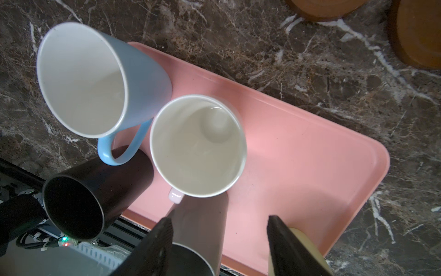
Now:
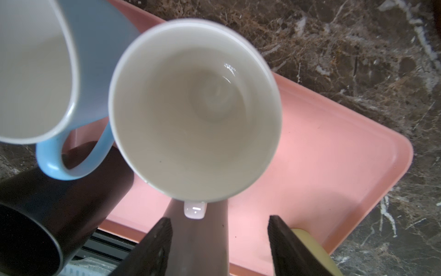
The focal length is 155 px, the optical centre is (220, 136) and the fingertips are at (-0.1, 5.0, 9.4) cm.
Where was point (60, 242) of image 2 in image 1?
[103, 212]
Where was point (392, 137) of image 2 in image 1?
[370, 143]
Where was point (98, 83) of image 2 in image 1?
[140, 100]
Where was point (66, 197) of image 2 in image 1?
[108, 181]
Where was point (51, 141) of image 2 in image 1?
[106, 138]
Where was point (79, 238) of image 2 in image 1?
[114, 213]
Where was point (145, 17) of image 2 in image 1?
[166, 57]
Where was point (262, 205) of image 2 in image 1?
[259, 203]
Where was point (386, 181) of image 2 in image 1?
[370, 184]
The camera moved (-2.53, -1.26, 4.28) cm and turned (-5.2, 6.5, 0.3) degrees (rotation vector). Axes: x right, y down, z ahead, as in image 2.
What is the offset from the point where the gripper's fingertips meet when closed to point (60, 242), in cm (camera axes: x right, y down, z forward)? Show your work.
Same point in image 1: (103, 212)
Lens distortion: small
Corrected for the turn = (103, 212) rotated by (5.2, -6.5, -0.3) degrees = (79, 202)
Parallax in y = 202 - 242 = -40 px
Pixels from centre = 202 - 136 = 66 px
Depth = (focal length * move down - pixels from centre * move ahead) / parallax = (155 * (-1.26) - 66 * 4.28) / (-40) = (-195.3 - 282.48) / (-40) = -477.78 / (-40) = 11.9 cm
Right of the camera ≈ -12.3 cm
Down from the camera ≈ 7.6 cm
Offset = (right, down, depth) - fingertips = (-12.3, 7.6, 11.9) - (-0.1, 5.0, 9.4) = (-12.2, 2.6, 2.5) cm
Between the fingers? no
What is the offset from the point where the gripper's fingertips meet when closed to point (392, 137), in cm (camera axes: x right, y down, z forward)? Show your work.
Same point in image 1: (370, 143)
Lens distortion: small
Corrected for the turn = (370, 143) rotated by (5.2, -6.5, -0.3) degrees = (339, 128)
Parallax in x = 339 - 392 = -53 px
Pixels from centre = 339 - 220 = 119 px
Depth = (focal length * move right - pixels from centre * move ahead) / parallax = (155 * (-2.53) - 119 * 4.28) / (-53) = (-392.15 - 509.32) / (-53) = -901.47 / (-53) = 17.0 cm
Right of the camera = (x - centre x) * depth / focal length = (392 - 220) * 17.0 / 155 = 18.9 cm
Down from the camera = (y - centre y) * depth / focal length = (137 - 136) * 17.0 / 155 = 0.1 cm
Offset = (right, down, depth) - fingertips = (18.9, 0.1, 17.0) - (-0.1, 5.0, 9.4) = (19.0, -4.9, 7.6) cm
Between the fingers? no
